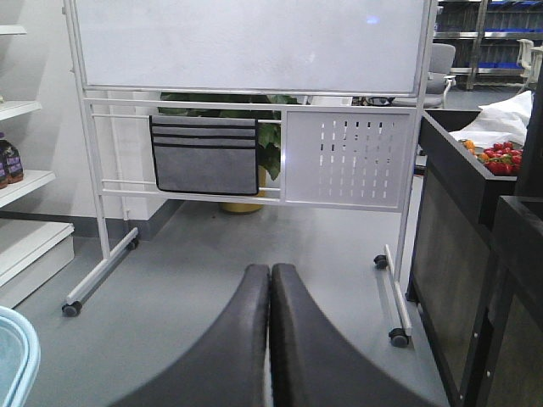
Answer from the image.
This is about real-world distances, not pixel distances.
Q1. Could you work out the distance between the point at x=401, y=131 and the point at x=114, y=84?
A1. ~1.02 m

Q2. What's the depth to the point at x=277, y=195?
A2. ~1.71 m

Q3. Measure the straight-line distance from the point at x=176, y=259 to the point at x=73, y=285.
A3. ~0.42 m

